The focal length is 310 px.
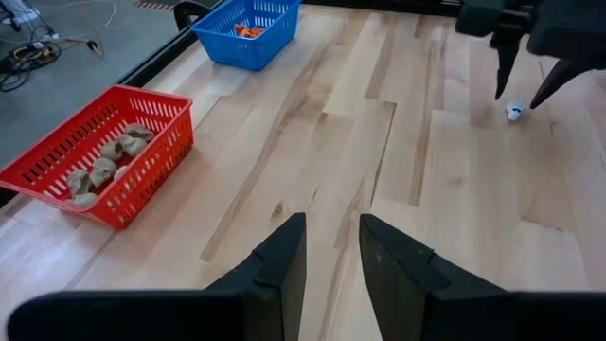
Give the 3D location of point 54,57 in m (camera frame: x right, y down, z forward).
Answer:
(-1.876, -0.866, 2.265)

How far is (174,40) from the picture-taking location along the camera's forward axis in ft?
1.660

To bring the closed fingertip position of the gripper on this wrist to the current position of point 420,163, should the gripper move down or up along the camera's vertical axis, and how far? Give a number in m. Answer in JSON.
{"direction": "up", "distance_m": 0.030}

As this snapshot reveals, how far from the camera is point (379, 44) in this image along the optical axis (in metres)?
0.494

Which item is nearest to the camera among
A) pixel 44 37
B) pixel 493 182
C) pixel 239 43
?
pixel 493 182

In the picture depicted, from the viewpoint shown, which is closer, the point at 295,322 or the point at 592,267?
the point at 295,322

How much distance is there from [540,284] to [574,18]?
217 millimetres

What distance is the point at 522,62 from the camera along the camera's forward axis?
17.35 inches

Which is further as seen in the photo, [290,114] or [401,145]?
[290,114]

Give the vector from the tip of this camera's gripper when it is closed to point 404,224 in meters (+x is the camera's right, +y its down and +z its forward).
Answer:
(0.080, 0.028, 0.169)

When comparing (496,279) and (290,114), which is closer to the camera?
(496,279)

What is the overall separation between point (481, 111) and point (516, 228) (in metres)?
0.166

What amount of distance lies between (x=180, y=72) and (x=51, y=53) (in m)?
2.598

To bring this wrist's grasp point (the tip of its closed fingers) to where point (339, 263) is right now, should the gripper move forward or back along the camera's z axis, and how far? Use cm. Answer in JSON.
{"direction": "forward", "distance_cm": 14.8}

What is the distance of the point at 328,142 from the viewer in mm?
352

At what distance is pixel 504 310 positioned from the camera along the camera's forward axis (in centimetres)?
4.0

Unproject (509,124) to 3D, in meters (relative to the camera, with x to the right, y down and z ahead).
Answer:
(0.239, -0.057, 0.357)

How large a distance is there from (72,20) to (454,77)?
3447 mm

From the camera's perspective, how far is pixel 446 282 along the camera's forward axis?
2.40 inches

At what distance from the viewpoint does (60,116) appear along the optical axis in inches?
71.02

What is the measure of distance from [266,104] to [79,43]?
2826 millimetres

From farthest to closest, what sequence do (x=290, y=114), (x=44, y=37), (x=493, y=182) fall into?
(x=44, y=37) → (x=290, y=114) → (x=493, y=182)

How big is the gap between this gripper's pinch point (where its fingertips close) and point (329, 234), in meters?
0.170

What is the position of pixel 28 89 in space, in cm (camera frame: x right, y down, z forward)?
(-183.2, -55.5, 201.0)

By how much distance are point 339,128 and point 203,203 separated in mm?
176

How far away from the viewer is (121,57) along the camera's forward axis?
7.320 ft

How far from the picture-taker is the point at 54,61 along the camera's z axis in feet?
7.376
